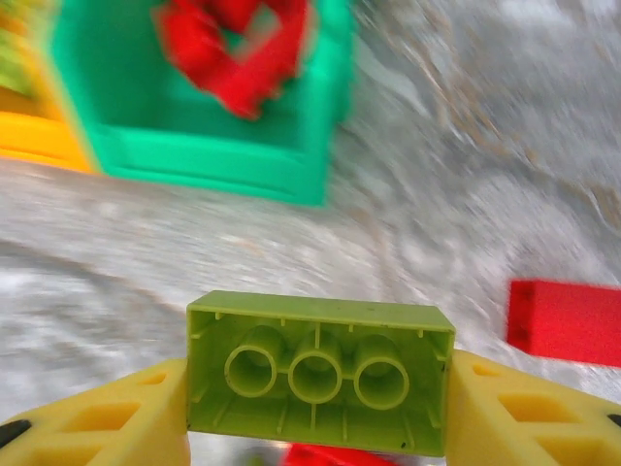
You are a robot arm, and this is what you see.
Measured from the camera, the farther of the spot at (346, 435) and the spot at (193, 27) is the spot at (193, 27).
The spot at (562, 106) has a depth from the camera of 191 millimeters.
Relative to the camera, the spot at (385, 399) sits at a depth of 91 millimeters.
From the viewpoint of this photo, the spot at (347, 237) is 202 millimeters away.
